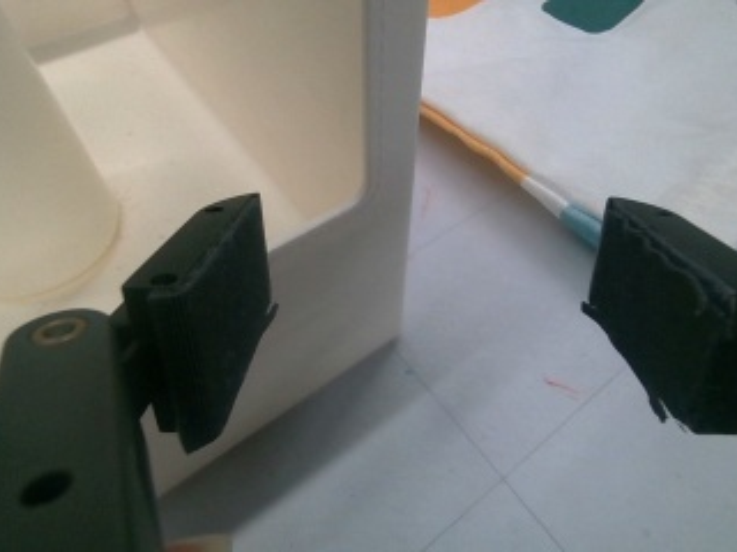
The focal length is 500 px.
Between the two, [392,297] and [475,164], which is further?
[475,164]

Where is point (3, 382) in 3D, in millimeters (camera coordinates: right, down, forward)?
(-46, 14, 66)

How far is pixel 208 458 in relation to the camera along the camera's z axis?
0.551ft

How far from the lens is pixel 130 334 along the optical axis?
79mm

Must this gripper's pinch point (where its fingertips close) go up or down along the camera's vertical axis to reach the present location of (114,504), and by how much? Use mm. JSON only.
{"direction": "down", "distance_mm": 27}

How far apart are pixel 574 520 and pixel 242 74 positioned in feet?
0.688

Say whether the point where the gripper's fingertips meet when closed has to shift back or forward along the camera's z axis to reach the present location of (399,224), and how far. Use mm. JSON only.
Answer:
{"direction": "forward", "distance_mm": 29}

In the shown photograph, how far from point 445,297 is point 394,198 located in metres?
0.089

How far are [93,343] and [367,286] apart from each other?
0.089m

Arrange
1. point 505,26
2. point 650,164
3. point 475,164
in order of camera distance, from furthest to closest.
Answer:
point 505,26 → point 475,164 → point 650,164

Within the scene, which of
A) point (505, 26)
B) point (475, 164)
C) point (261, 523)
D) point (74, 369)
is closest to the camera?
point (74, 369)

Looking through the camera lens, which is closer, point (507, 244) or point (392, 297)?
point (392, 297)

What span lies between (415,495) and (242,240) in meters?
0.111

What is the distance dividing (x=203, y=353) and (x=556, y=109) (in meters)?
0.218

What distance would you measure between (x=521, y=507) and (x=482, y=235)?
114mm

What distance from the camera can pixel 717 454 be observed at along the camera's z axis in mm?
168

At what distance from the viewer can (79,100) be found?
27.7 cm

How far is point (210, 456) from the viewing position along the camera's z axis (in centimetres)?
16.8

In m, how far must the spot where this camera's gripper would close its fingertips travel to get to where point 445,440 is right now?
0.092

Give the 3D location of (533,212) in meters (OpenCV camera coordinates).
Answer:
(0.078, -0.030, 0.232)

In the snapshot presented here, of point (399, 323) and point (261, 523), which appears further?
point (399, 323)

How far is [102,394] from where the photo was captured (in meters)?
0.063

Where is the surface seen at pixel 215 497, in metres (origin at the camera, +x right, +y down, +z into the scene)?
(-0.049, 0.072, 0.164)

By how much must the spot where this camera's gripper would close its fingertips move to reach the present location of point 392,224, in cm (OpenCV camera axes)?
(-0.5, -0.9, 2.7)

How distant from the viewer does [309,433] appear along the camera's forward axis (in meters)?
0.176

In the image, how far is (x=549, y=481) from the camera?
16.5cm

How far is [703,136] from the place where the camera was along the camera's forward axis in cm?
21.4
